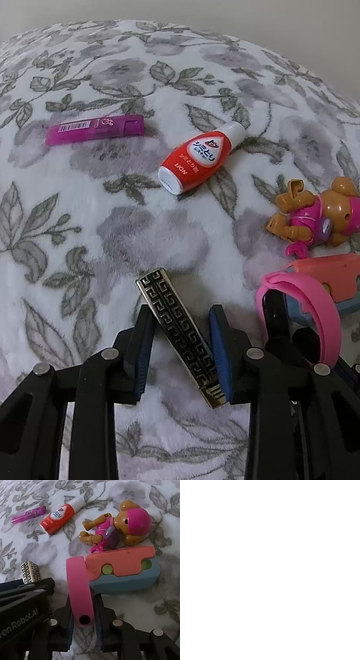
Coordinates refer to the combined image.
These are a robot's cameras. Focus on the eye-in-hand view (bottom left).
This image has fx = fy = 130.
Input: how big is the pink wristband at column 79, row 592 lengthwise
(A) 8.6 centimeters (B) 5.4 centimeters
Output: B
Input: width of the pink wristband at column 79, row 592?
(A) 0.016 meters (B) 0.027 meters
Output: A
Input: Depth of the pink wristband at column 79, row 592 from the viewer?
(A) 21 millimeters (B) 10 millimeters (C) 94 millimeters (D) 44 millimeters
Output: C
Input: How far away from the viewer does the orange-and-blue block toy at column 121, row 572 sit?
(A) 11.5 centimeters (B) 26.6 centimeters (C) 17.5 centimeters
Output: A
